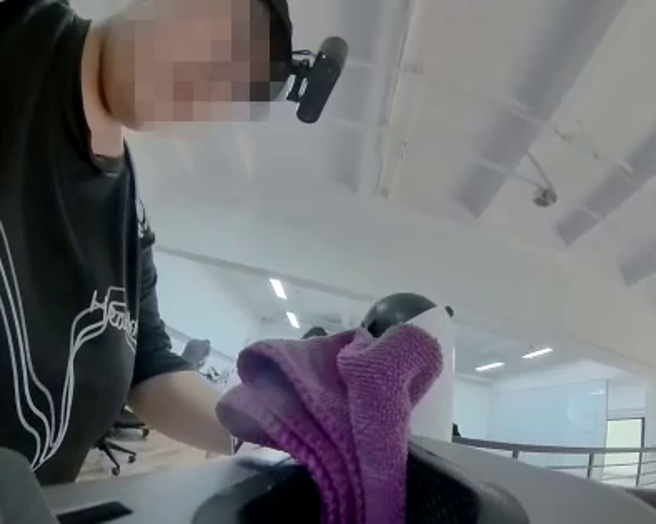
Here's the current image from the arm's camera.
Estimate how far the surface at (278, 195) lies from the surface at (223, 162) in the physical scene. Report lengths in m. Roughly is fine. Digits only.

0.9

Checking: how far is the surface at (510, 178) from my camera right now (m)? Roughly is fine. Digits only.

2.5

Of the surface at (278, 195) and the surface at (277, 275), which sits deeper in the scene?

surface at (278, 195)

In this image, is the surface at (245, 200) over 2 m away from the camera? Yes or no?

yes

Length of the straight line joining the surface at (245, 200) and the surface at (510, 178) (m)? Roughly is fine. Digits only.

3.2

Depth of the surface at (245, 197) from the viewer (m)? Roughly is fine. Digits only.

3.3

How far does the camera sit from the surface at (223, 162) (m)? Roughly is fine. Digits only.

3.2

